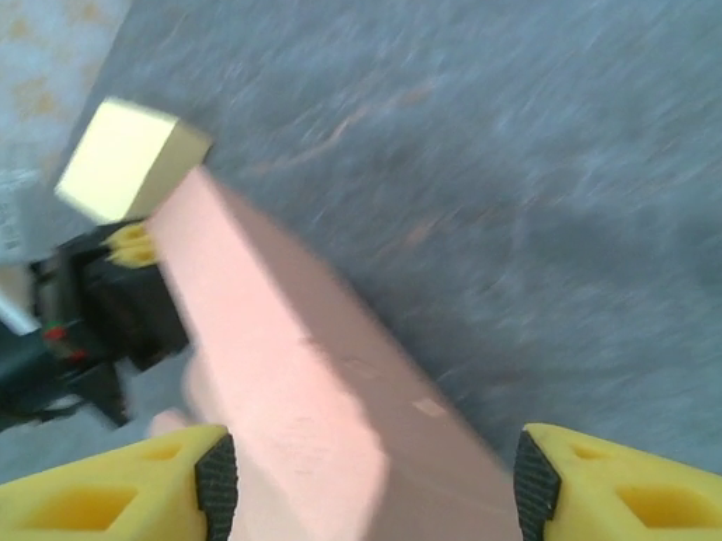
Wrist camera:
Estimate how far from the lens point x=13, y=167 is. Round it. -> 22 centimetres
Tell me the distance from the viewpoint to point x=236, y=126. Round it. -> 47 centimetres
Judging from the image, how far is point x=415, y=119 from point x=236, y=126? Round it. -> 19 centimetres
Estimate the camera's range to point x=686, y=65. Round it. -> 26 centimetres
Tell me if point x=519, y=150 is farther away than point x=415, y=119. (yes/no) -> No
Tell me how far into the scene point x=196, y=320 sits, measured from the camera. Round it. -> 21 centimetres
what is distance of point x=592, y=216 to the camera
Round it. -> 26 centimetres
